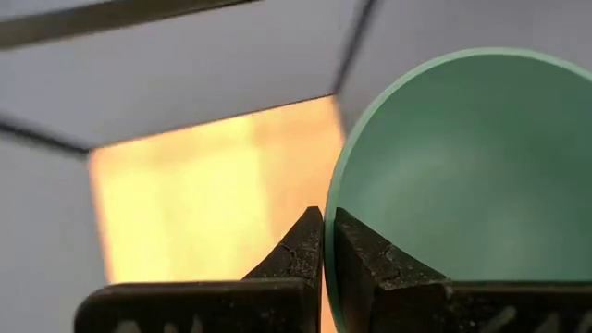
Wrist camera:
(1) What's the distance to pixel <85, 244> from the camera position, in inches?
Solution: 10.0 in
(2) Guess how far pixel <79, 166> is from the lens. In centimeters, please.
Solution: 24.7 cm
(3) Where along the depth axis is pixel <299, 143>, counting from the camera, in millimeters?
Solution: 244 mm
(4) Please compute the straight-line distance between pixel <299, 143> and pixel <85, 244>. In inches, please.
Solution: 8.0 in
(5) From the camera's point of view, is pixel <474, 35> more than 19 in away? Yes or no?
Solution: no
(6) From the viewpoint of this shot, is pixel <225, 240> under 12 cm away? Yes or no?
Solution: no
